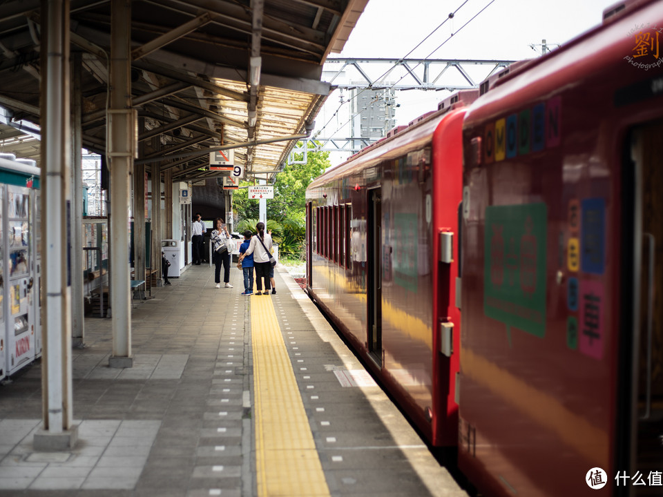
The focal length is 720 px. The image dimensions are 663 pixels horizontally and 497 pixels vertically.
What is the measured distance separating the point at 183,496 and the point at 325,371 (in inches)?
147

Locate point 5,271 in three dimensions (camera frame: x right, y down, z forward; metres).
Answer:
(-3.09, 0.22, 6.79)

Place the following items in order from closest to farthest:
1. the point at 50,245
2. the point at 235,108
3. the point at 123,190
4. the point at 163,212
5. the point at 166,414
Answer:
the point at 50,245
the point at 166,414
the point at 123,190
the point at 235,108
the point at 163,212

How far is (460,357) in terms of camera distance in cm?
416

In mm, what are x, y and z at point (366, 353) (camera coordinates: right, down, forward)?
(365, 1094, 7509)

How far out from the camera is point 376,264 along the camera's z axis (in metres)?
7.15

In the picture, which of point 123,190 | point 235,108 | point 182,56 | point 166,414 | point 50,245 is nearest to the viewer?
point 50,245

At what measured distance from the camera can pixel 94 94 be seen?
1188cm

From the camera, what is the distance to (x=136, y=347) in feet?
29.8

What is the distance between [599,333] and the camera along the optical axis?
2.48m

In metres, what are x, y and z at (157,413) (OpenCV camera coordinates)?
(-1.47, 1.39, 6.04)

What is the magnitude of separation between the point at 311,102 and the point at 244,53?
1591 mm

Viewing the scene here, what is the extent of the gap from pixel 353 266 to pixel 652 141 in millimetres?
5604

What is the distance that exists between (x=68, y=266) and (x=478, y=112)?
10.2 feet

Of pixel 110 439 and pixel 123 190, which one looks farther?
pixel 123 190

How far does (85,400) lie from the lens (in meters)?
6.39

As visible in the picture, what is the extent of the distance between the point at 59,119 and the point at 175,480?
2.56 m

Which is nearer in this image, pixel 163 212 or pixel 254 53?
pixel 254 53

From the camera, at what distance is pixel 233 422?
18.9 ft

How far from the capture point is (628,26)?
2578mm

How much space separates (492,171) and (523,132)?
42cm

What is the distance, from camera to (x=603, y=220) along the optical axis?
2480 millimetres

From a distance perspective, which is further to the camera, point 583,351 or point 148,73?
point 148,73
